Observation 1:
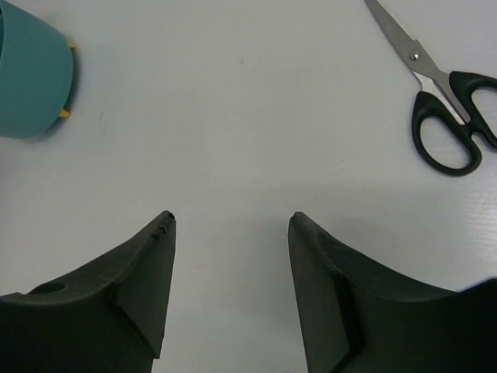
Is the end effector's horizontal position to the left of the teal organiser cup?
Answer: no
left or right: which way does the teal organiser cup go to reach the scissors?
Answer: right
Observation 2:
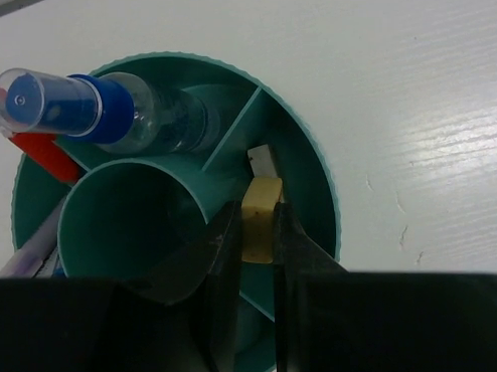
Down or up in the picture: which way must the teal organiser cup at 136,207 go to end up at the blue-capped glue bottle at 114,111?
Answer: up
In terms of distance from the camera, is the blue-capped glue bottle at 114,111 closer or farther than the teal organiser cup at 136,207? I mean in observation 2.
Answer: closer
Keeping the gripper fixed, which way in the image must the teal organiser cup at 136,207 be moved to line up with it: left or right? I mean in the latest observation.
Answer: right
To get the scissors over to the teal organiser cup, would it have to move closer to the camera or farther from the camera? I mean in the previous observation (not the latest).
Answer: farther
